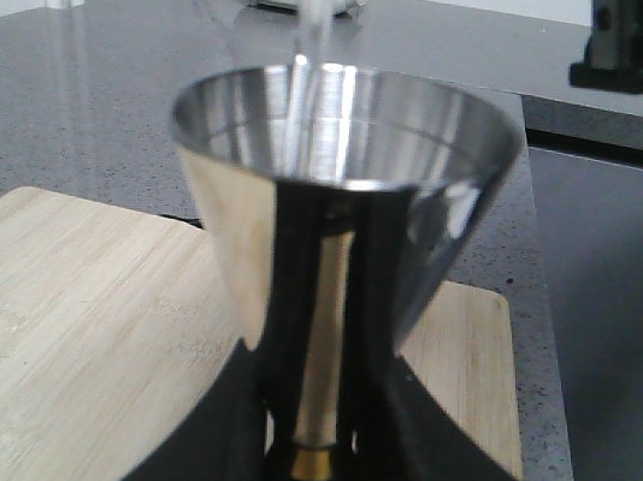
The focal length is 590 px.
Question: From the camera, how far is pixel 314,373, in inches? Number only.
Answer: 3.3

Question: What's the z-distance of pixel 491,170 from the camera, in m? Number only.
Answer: 0.072

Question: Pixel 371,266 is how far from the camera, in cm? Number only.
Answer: 7.0

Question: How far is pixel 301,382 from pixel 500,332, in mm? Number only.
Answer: 214

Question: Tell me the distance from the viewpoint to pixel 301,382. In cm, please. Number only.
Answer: 8.6

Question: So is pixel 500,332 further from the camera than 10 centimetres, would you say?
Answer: Yes.

